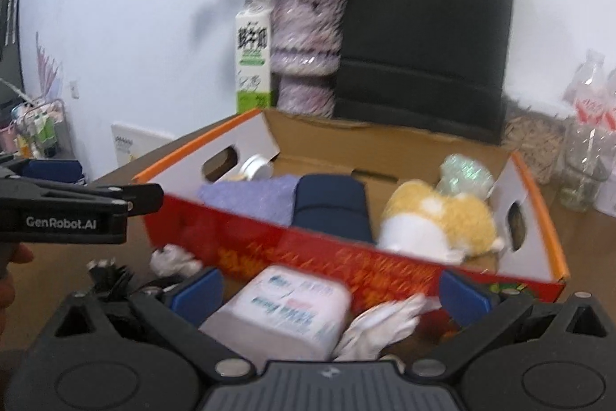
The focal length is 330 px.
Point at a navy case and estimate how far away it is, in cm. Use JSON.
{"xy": [331, 204], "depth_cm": 29.6}
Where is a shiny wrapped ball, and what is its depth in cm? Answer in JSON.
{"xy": [465, 172], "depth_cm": 32.4}
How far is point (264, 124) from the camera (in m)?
0.428
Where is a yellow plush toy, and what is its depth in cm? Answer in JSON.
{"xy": [443, 222], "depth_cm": 25.1}
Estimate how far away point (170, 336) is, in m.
0.063
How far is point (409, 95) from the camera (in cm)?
47.5
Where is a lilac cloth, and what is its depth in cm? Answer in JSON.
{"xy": [251, 197], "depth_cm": 31.4}
